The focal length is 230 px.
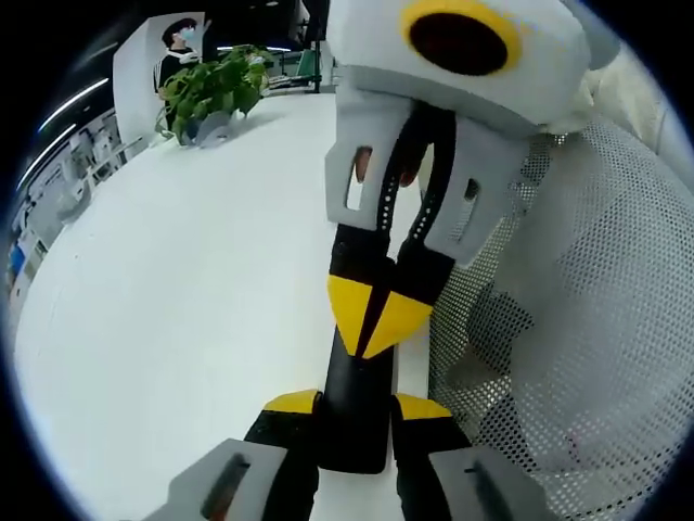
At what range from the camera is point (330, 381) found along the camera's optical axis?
119 mm

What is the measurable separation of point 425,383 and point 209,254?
215 millimetres

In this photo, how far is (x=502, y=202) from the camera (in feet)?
0.253

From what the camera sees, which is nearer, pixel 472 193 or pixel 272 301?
pixel 472 193

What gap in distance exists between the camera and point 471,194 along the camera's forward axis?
0.083 metres

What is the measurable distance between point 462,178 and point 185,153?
0.656 m

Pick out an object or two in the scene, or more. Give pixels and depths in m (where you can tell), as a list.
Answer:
- black remote control [359, 407]: 0.106 m
- white table [163, 326]
- potted plant [211, 92]

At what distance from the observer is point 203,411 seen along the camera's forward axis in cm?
10.4

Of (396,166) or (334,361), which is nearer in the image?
(396,166)

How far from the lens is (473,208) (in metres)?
0.082

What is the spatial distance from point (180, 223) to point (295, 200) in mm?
155

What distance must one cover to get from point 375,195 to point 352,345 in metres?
0.075

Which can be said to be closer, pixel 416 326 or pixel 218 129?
pixel 416 326

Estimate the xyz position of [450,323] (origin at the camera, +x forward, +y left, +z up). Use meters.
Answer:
(0.165, -0.070, -0.034)

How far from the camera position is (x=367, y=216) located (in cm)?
9.0

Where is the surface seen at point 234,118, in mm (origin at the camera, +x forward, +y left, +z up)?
(475, 368, 474)

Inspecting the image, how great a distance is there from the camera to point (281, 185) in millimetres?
269

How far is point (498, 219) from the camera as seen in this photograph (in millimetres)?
81
